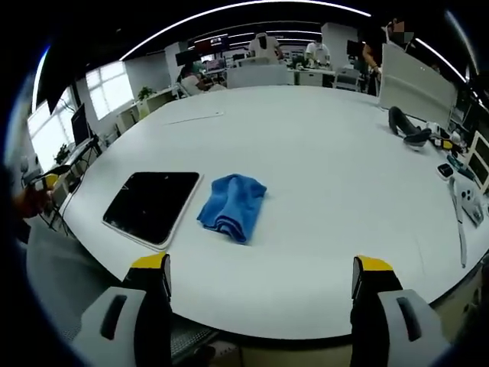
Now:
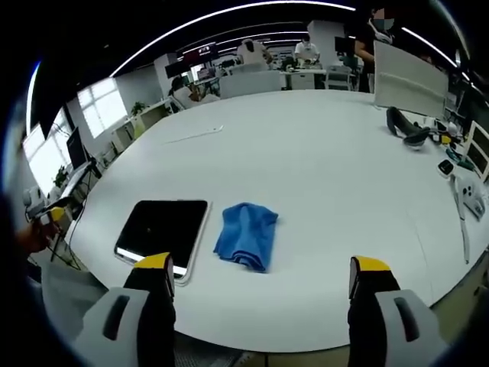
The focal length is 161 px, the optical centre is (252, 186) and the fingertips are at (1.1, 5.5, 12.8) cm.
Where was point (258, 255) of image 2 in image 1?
[240, 223]
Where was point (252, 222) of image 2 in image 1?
[239, 192]
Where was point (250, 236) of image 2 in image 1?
[236, 205]
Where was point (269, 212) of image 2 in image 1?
[257, 184]
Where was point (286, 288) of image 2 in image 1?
[268, 264]
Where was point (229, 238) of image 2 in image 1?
[214, 207]
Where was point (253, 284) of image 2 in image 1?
[233, 256]
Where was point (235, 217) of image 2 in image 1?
[224, 188]
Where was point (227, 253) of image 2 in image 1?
[210, 221]
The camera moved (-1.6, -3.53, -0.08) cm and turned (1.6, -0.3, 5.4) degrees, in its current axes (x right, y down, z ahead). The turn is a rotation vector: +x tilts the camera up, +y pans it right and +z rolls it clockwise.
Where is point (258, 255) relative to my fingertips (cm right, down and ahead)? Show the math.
In image 1: (240, 223)
Lens distortion: too large to triangulate
Depth ≈ 18.2 cm
Right of the camera ≈ 0.7 cm
Down from the camera ≈ 8.4 cm
Offset = (right, down, depth) − fingertips = (0.7, 8.4, 18.2) − (1.1, 5.5, 12.8) = (-0.4, 2.9, 5.4) cm
Between the fingers? no
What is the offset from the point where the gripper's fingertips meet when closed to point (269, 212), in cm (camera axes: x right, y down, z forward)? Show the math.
In image 1: (257, 184)
Lens distortion: small
With the camera's turn undone = (257, 184) rotated by (-1.6, 0.3, -5.4) degrees = (258, 188)
Shift in y = 188 − 212 = -24 px
Pixels from centre = 188 − 186 = 2 px
Depth = (focal length × move down − pixels from centre × move ahead) / shift = (161 × (-3.53) − 2 × (-0.08)) / (-24) = (-568.33 − (-0.16)) / (-24) = -568.17 / (-24) = 23.7 cm
Right of the camera = (x − centre x) × depth / focal length = (269 − 252) × 23.7 / 161 = 2.5 cm
Down from the camera = (y − centre y) × depth / focal length = (212 − 186) × 23.7 / 161 = 3.8 cm
Offset = (right, down, depth) − fingertips = (2.5, 3.8, 23.7) − (1.1, 5.5, 12.8) = (1.4, -1.7, 10.9) cm
Between the fingers? no
